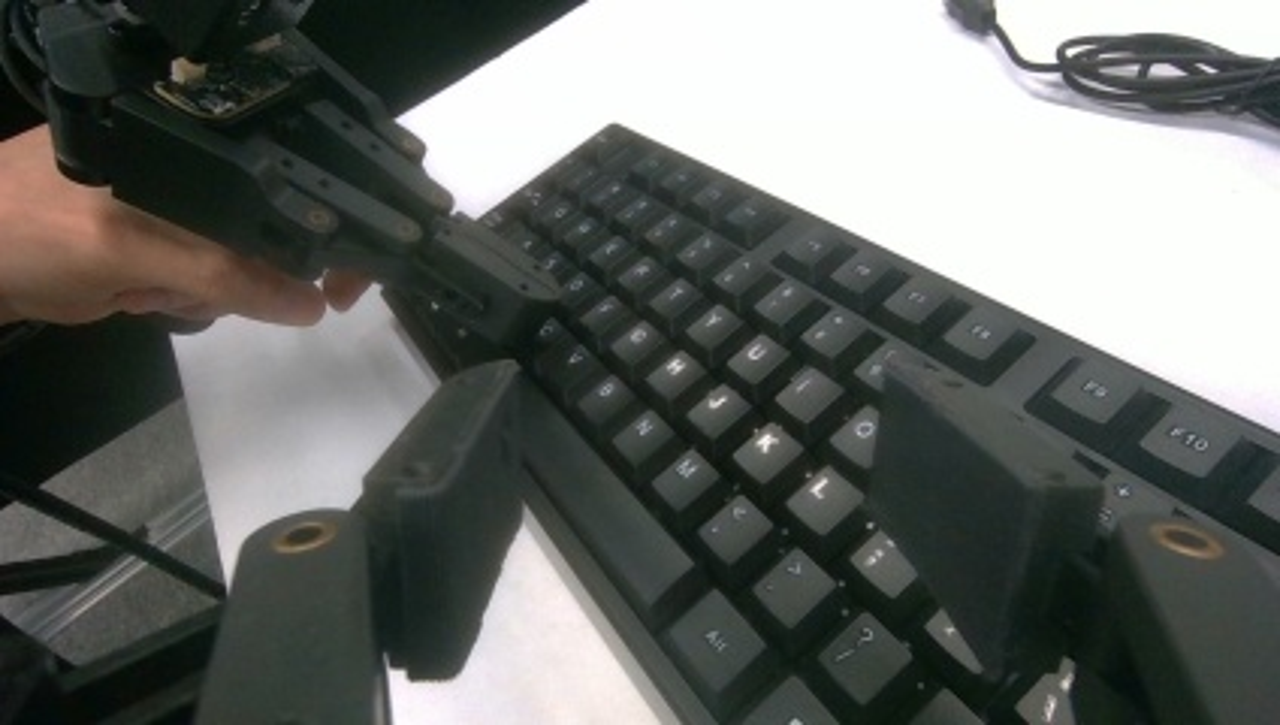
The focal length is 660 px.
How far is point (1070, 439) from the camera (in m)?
0.144
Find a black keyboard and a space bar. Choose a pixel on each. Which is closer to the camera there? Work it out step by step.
Black keyboard: pixel (732, 327), depth ≈ 19.1 cm
Space bar: pixel (650, 569), depth ≈ 15.3 cm
Compare the depths: 15.3 < 19.1
Closer: space bar
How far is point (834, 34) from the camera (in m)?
0.328
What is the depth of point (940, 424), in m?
0.082
